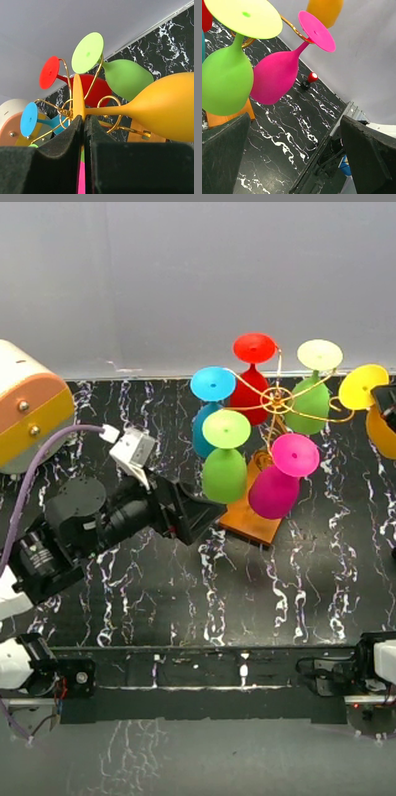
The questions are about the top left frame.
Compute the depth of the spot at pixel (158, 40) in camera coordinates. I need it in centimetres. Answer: 61.0 centimetres.
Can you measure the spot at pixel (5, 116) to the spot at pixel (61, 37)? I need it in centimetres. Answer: 40.5 centimetres.
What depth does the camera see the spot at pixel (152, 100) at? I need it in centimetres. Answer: 16.6 centimetres.
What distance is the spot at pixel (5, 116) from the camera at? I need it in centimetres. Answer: 70.0 centimetres.
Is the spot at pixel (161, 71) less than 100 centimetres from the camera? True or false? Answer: True.
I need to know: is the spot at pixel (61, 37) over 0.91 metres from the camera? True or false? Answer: False.
